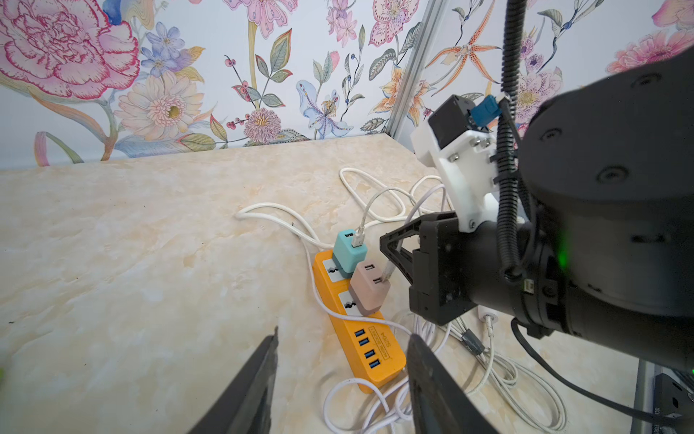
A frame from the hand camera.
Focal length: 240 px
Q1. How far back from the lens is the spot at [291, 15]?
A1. 19.2 inches

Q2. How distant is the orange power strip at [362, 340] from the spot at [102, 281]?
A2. 11.6 inches

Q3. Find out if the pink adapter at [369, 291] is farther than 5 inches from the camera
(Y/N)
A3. Y

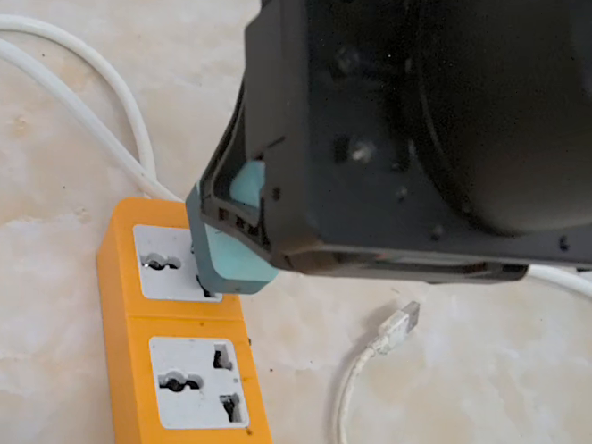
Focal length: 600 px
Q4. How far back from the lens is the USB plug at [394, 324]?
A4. 12.1 inches

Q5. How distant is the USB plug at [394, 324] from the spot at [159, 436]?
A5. 5.9 inches

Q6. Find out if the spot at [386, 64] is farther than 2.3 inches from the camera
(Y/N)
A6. Y

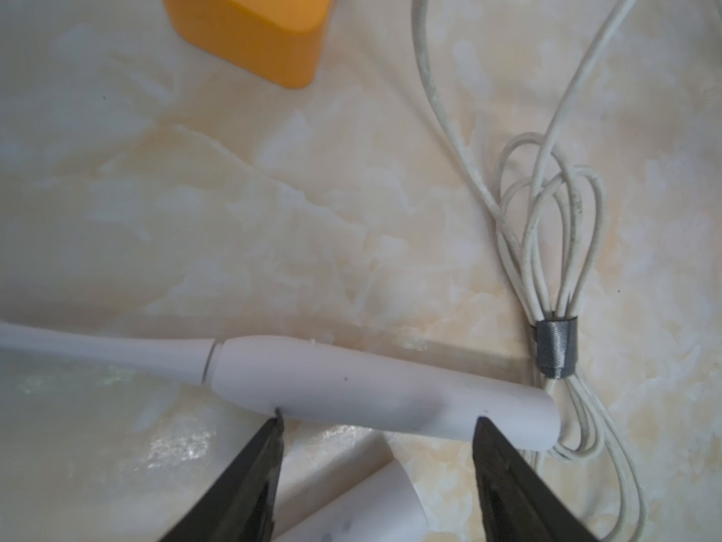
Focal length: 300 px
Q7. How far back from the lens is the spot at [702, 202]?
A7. 6.9 inches

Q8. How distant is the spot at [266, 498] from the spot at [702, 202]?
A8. 10.7 inches

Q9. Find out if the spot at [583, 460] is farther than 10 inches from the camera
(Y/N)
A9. N

